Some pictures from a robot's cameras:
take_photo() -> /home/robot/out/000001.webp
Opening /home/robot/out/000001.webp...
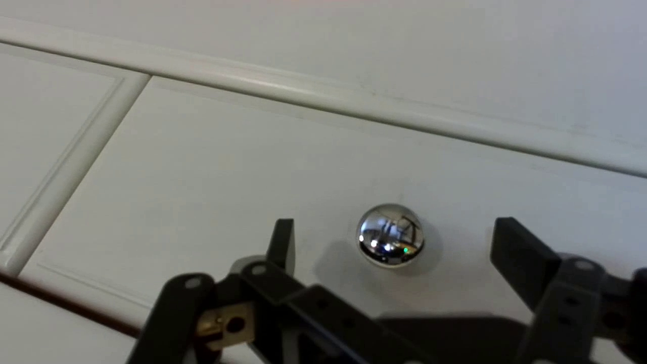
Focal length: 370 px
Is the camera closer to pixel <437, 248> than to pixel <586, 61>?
Yes.
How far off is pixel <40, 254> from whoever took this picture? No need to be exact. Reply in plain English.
Relative to the camera, pixel <40, 254> sits at a depth of 20 centimeters.
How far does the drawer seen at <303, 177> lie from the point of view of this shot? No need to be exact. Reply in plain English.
The camera is separated from the drawer seen at <303, 177> by 20 centimeters.
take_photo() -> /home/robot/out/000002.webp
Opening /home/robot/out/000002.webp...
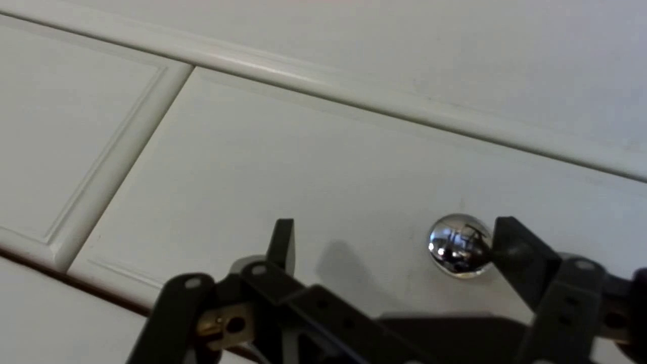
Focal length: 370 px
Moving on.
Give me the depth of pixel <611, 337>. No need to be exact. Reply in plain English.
In camera coordinates, pixel <611, 337> has a depth of 12 centimeters.
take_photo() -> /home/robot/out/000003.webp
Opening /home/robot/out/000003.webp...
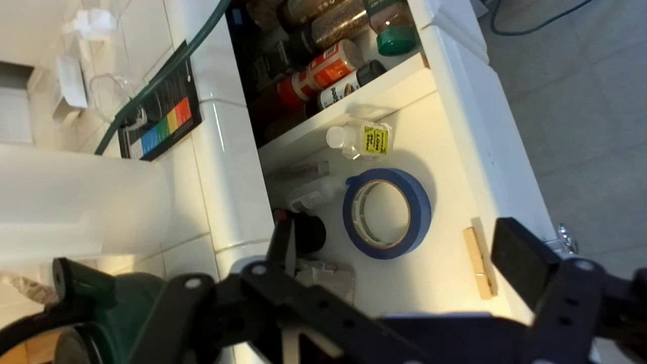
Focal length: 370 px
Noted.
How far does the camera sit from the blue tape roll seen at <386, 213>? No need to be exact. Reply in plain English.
The camera sees the blue tape roll seen at <386, 213> at a depth of 45 centimeters.
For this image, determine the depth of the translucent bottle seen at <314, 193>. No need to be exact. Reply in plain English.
The translucent bottle seen at <314, 193> lies at roughly 49 centimeters from the camera.
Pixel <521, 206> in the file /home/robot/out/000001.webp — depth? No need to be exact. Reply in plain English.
Relative to the camera, pixel <521, 206> in the file /home/robot/out/000001.webp sits at a depth of 18 centimeters.
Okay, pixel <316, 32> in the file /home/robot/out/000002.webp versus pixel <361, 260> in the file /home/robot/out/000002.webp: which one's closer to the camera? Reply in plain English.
Comparing pixel <316, 32> in the file /home/robot/out/000002.webp and pixel <361, 260> in the file /home/robot/out/000002.webp, the smaller distance from the camera belongs to pixel <361, 260> in the file /home/robot/out/000002.webp.
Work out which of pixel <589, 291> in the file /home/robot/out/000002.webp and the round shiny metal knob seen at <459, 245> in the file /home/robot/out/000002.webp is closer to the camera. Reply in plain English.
Between pixel <589, 291> in the file /home/robot/out/000002.webp and the round shiny metal knob seen at <459, 245> in the file /home/robot/out/000002.webp, the lens is nearest to pixel <589, 291> in the file /home/robot/out/000002.webp.
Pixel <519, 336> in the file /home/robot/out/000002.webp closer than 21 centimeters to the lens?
Yes.
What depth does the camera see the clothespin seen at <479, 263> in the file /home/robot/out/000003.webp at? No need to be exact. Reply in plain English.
The estimated depth of the clothespin seen at <479, 263> in the file /home/robot/out/000003.webp from the camera is 37 centimeters.
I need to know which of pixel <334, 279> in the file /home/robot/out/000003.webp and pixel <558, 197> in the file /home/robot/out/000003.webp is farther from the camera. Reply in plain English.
Of pixel <334, 279> in the file /home/robot/out/000003.webp and pixel <558, 197> in the file /home/robot/out/000003.webp, the one farther from the camera is pixel <558, 197> in the file /home/robot/out/000003.webp.
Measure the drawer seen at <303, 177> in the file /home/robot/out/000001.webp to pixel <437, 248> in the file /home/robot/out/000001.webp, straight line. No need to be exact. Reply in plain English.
distance from the drawer seen at <303, 177> in the file /home/robot/out/000001.webp to pixel <437, 248> in the file /home/robot/out/000001.webp is roughly 8 centimeters
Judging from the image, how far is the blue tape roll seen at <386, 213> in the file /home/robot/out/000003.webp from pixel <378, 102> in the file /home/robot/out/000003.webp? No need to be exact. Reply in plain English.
Measured point to point, the blue tape roll seen at <386, 213> in the file /home/robot/out/000003.webp and pixel <378, 102> in the file /home/robot/out/000003.webp are 14 centimeters apart.
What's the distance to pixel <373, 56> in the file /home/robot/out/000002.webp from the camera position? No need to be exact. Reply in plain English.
Pixel <373, 56> in the file /home/robot/out/000002.webp lies at roughly 24 centimeters from the camera.
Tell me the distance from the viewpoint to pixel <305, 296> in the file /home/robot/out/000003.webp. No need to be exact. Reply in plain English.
The camera sees pixel <305, 296> in the file /home/robot/out/000003.webp at a depth of 9 centimeters.
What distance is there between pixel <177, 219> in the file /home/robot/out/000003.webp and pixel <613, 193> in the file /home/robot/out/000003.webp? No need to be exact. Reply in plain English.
Between pixel <177, 219> in the file /home/robot/out/000003.webp and pixel <613, 193> in the file /home/robot/out/000003.webp, the distance is 98 centimeters.
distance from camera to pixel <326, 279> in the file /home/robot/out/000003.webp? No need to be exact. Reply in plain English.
The camera sees pixel <326, 279> in the file /home/robot/out/000003.webp at a depth of 45 centimeters.
